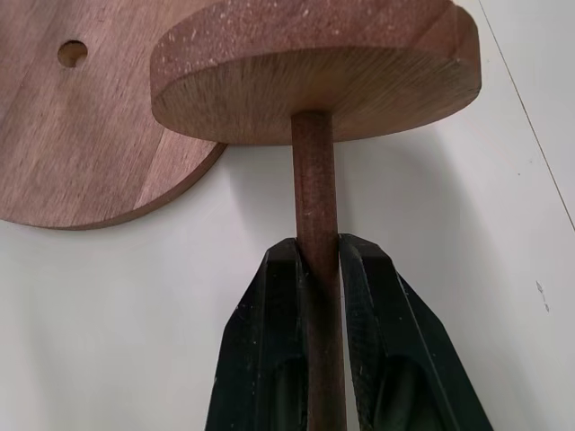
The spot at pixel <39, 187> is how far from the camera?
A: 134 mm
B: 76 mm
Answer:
A
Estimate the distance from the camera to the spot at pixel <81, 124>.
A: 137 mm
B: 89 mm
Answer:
A
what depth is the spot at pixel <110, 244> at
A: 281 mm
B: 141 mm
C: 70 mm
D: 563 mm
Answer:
B
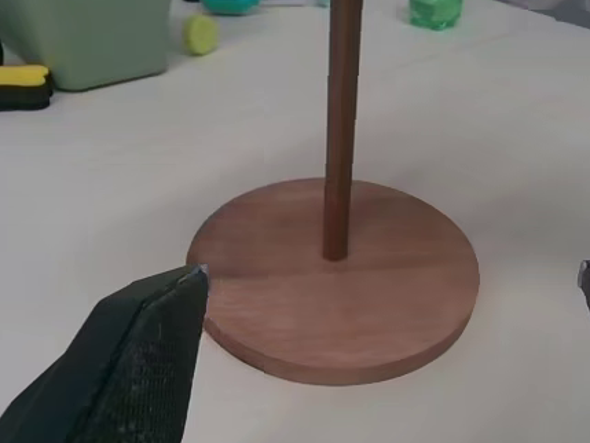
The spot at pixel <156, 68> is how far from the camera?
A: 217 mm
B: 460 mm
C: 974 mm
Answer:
B
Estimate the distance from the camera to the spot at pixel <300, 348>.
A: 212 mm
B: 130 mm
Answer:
A
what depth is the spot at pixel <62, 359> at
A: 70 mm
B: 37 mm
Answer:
A
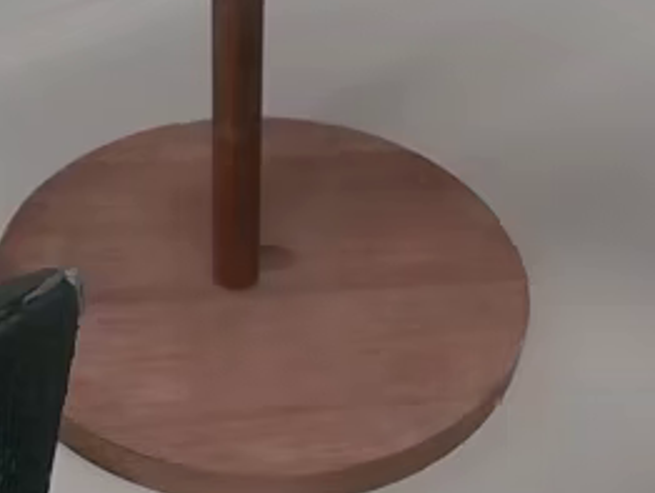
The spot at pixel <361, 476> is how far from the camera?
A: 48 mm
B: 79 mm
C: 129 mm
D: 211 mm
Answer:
D
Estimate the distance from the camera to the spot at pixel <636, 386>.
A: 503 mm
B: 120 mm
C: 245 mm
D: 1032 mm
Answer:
C
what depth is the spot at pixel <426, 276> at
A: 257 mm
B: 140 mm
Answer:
A
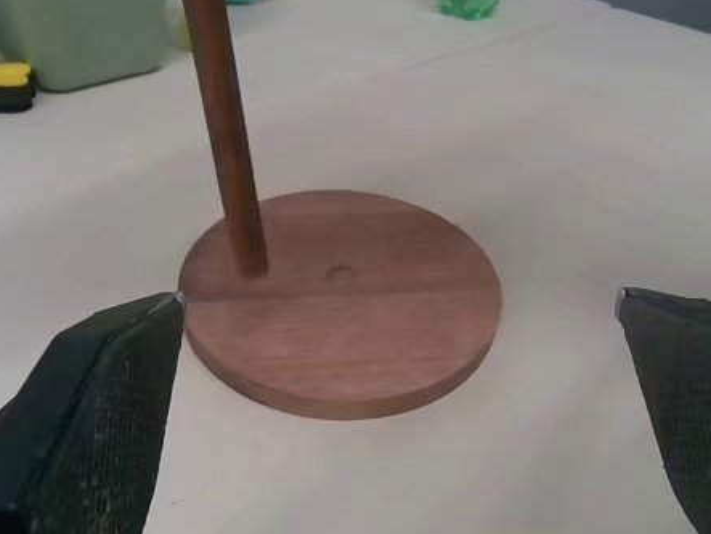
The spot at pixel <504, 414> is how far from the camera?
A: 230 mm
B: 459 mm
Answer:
A
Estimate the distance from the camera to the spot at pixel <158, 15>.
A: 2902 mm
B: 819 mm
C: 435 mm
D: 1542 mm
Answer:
C
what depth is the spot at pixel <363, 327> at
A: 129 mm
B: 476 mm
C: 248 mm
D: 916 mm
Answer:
C
